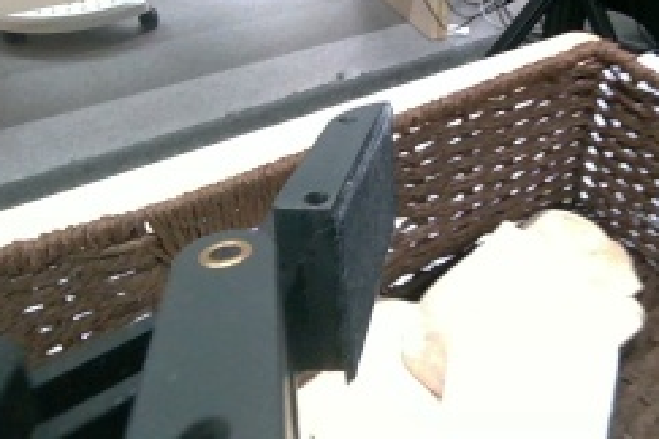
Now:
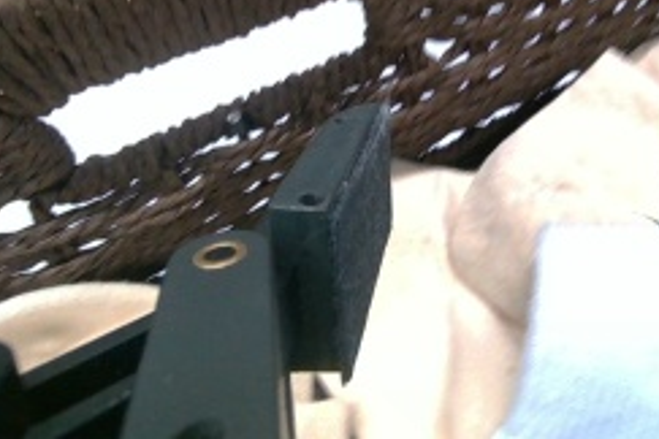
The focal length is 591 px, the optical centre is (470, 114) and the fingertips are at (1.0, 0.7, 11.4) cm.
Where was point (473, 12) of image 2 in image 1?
[418, 199]
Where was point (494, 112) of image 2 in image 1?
[434, 261]
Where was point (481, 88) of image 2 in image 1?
[424, 245]
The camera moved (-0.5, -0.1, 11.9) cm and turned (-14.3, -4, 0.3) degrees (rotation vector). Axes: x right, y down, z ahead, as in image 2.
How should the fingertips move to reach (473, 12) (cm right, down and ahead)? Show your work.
Match in image 1: (418, 199)
Lens distortion: small
Without the rotation = (418, 199) rotated by (14.3, 4, -0.3) degrees = (460, 51)
Disparity in y = 51 − 12 = 39 px
Pixels from centre = 51 − 114 = -63 px
Depth = (focal length × move down − pixels from centre × move ahead) / disparity = (591 × (-0.1) − (-63) × 11.9) / 39 = (-59.1 − (-749.7)) / 39 = 690.6 / 39 = 17.7 cm
Right of the camera = (x − centre x) × depth / focal length = (473 − 470) × 17.7 / 591 = 0.1 cm
Down from the camera = (y − centre y) × depth / focal length = (12 − 114) × 17.7 / 591 = -3.1 cm
Offset = (right, down, depth) − fingertips = (0.1, -3.1, 17.7) − (1.0, 0.7, 11.4) = (-0.9, -3.8, 6.3) cm
Is that point where the fingertips would close? no
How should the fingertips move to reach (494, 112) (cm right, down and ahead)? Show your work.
Match in image 1: (434, 261)
Lens distortion: small
Without the rotation = (434, 261) rotated by (14.3, 4, -0.3) degrees = (476, 110)
Disparity in x = 476 − 494 = -18 px
Pixels from centre = 476 − 470 = 6 px
Depth = (focal length × move right − pixels from centre × move ahead) / disparity = (591 × (-0.5) − 6 × 11.9) / (-18) = (-295.5 − 71.4) / (-18) = -366.9 / (-18) = 20.4 cm
Right of the camera = (x − centre x) × depth / focal length = (494 − 470) × 20.4 / 591 = 0.8 cm
Down from the camera = (y − centre y) × depth / focal length = (112 − 114) × 20.4 / 591 = -0.1 cm
Offset = (right, down, depth) − fingertips = (0.8, -0.1, 20.4) − (1.0, 0.7, 11.4) = (-0.2, -0.8, 9.0) cm
Is that point where the fingertips would close? no
